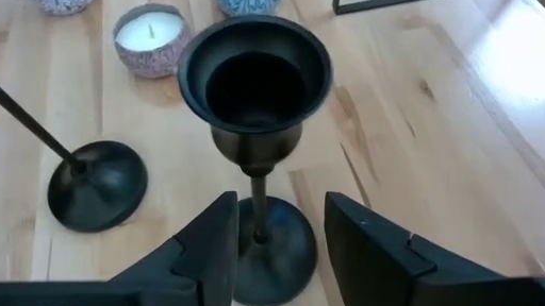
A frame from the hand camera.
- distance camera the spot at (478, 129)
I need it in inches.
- 10.5in.
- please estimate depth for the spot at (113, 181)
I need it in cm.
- The camera is 22.9cm from the spot at (113, 181).
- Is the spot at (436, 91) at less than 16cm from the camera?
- no
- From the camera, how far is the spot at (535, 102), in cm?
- I'd say 27.9cm.
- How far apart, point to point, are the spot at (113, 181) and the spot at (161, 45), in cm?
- Somewhere around 11.1cm.
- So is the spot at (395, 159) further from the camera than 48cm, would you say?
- no
